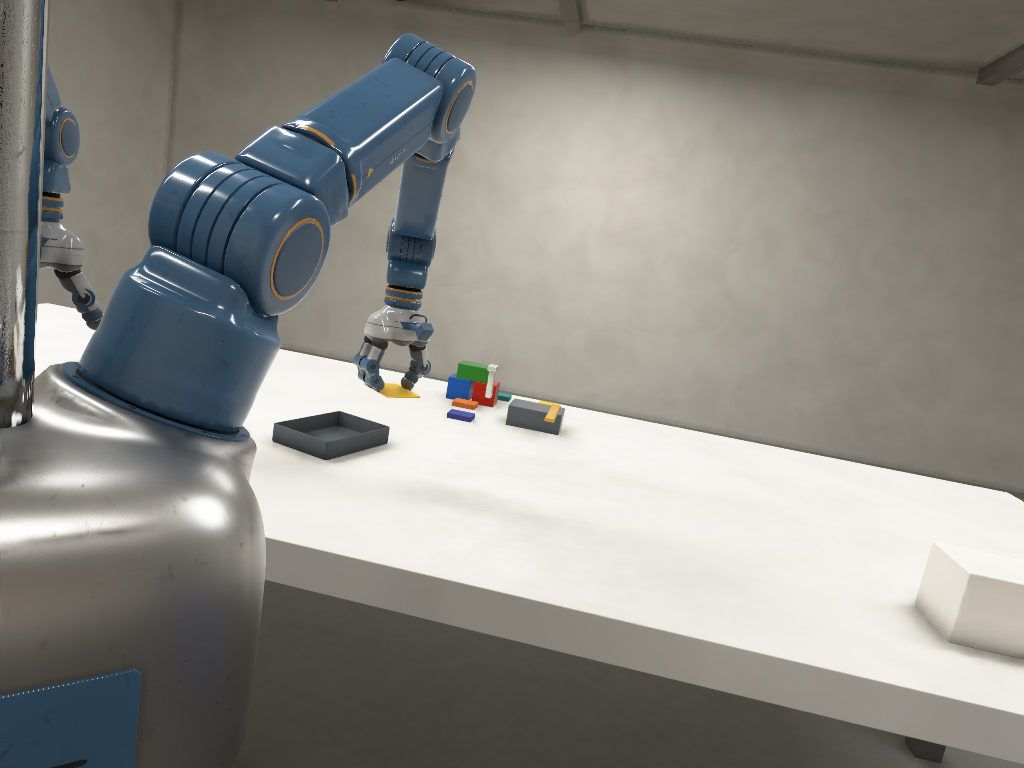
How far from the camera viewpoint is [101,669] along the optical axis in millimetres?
425

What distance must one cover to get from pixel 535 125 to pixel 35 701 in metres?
5.704

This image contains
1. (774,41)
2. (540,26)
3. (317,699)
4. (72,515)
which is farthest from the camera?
(540,26)

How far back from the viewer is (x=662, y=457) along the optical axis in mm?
1612

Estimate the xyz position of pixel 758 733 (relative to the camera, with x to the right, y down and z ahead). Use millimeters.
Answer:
(675, 957, 1898)

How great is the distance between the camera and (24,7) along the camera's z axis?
431 mm

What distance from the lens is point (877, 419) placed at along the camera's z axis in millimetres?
5553

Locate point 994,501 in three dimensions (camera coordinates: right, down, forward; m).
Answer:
(1.208, 0.294, 1.736)

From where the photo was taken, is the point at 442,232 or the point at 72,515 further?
the point at 442,232

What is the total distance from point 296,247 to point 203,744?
38.2cm

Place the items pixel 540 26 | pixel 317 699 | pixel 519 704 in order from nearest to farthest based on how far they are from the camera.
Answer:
pixel 317 699, pixel 519 704, pixel 540 26

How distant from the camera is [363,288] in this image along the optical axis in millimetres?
6055

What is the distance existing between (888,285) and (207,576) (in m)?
5.902

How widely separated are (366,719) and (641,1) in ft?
15.790

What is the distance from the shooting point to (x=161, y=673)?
0.450 metres

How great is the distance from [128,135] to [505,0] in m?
3.216

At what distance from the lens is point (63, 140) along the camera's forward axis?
32.53 inches

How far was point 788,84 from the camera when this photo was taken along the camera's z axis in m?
5.276

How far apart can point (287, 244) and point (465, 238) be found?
212.48 inches

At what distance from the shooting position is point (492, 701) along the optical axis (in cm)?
184.2

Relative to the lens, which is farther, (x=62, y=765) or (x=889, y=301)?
(x=889, y=301)

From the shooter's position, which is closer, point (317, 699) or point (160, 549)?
point (160, 549)

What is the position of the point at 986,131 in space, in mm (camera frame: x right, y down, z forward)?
(3501, -1863, 5117)
